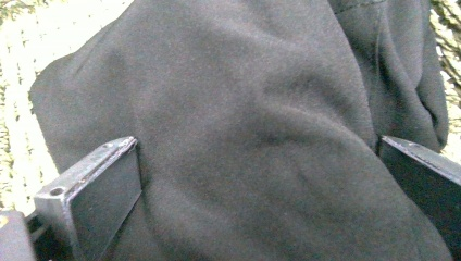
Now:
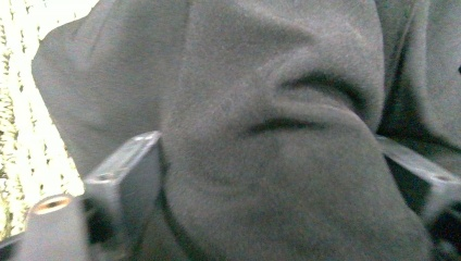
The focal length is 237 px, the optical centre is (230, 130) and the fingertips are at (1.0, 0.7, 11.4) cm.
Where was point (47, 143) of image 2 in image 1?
[43, 169]
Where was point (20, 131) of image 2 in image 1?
[15, 159]
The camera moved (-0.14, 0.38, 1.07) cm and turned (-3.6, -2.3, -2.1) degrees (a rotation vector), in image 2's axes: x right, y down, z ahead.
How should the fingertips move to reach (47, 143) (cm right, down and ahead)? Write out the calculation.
In image 1: (43, 169)
Lens distortion: small
Corrected for the turn = (43, 169) rotated by (3.6, 2.3, 2.1) degrees = (58, 146)
Shift in x = 58 − 47 = 11 px
Pixels from centre = 58 − 230 = -172 px
Depth = (focal length × move right − pixels from centre × move ahead) ÷ shift = (237 × (-0.14) − (-172) × 1.07) ÷ 11 = (-33.18 − (-184.04)) ÷ 11 = 150.86 ÷ 11 = 13.7 cm
Right of the camera ≈ -10.8 cm
Down from the camera ≈ 0.7 cm
From the fingertips = (right, down, depth) − fingertips = (-10.8, 0.7, 13.7) − (1.0, 0.7, 11.4) = (-11.8, 0.0, 2.3) cm
Is that point where the fingertips would close? no
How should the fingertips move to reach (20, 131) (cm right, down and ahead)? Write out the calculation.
In image 1: (15, 159)
Lens distortion: small
Corrected for the turn = (15, 159) rotated by (3.6, 2.3, 2.1) degrees = (32, 136)
Shift in x = 32 − 20 = 12 px
Pixels from centre = 32 − 230 = -198 px
Depth = (focal length × move right − pixels from centre × move ahead) ÷ shift = (237 × (-0.14) − (-198) × 1.07) ÷ 12 = (-33.18 − (-211.86)) ÷ 12 = 178.68 ÷ 12 = 14.9 cm
Right of the camera ≈ -13.4 cm
Down from the camera ≈ 0.0 cm
From the fingertips = (right, down, depth) − fingertips = (-13.4, 0.0, 14.9) − (1.0, 0.7, 11.4) = (-14.4, -0.7, 3.5) cm
Is that point where the fingertips would close? no
